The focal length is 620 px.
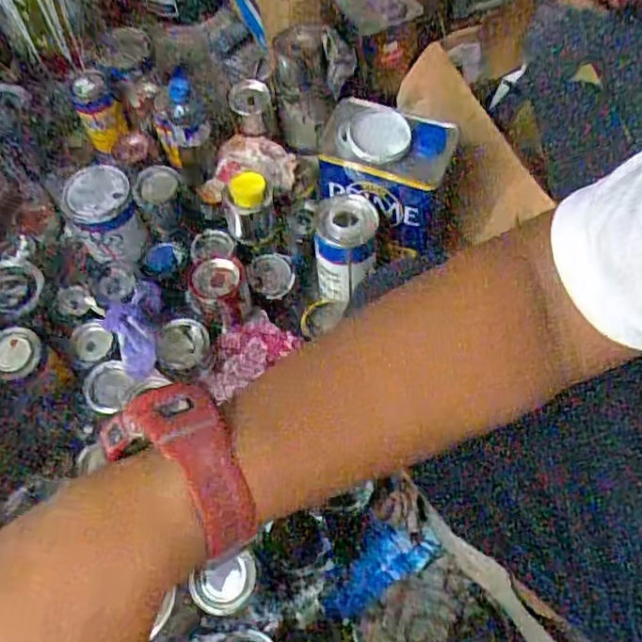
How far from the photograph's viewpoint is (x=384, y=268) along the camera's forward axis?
0.824 metres

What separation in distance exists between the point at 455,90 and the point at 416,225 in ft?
1.255

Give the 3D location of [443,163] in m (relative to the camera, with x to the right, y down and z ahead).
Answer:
(0.147, -0.189, 0.748)

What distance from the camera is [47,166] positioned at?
1051mm

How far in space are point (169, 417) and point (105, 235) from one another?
0.716 m

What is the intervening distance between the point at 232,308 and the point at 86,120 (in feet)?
1.416

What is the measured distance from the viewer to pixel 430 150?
0.746 m

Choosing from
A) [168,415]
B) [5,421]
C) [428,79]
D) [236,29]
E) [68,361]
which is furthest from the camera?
[236,29]

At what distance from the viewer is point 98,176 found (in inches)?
34.38

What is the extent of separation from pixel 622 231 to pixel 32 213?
91.9cm

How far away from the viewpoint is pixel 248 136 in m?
0.975

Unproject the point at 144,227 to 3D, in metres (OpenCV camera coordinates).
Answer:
(-0.256, -0.136, 0.906)

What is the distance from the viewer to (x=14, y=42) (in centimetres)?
104.1

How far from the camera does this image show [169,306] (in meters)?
0.854

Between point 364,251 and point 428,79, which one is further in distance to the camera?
point 428,79

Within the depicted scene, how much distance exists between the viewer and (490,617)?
0.731 m

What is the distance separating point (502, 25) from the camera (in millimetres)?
1027

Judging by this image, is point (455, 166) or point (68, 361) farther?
point (68, 361)

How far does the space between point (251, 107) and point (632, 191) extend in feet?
2.493

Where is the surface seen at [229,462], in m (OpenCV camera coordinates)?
(-0.037, 0.057, 0.250)

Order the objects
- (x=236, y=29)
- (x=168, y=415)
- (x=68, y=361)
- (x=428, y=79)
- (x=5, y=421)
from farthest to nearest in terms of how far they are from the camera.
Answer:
(x=236, y=29), (x=428, y=79), (x=68, y=361), (x=5, y=421), (x=168, y=415)

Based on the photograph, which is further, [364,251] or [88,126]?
[88,126]

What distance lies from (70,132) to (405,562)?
0.832 m
